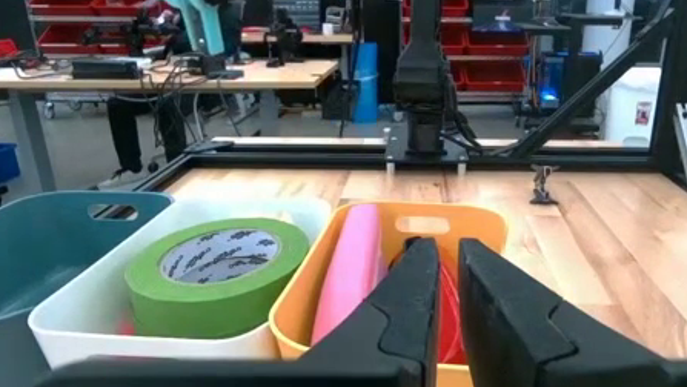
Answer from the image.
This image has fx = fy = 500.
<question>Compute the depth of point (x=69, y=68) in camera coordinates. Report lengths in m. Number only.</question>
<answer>2.251</answer>
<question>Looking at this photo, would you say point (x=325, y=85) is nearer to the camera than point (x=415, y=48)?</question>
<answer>Nope.</answer>
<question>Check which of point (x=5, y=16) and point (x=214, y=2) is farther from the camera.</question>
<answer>point (x=5, y=16)</answer>
